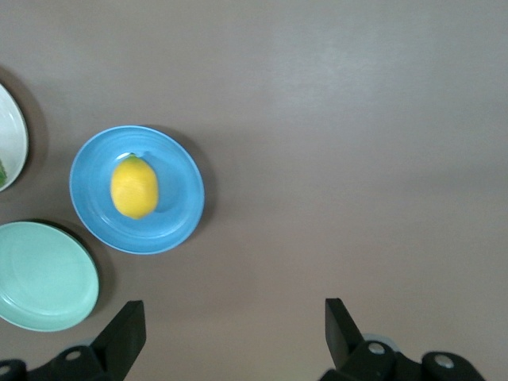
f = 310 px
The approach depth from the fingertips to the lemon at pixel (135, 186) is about 25.4 cm.
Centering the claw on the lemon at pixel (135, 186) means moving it 14.8 cm to the left and 3.7 cm up.
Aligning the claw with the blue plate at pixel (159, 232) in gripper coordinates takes 13.8 cm to the left and 4.1 cm down.
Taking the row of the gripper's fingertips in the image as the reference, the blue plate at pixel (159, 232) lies above it.
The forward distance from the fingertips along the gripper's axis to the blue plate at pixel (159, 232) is 32.0 cm.
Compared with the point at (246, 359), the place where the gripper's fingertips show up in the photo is higher.
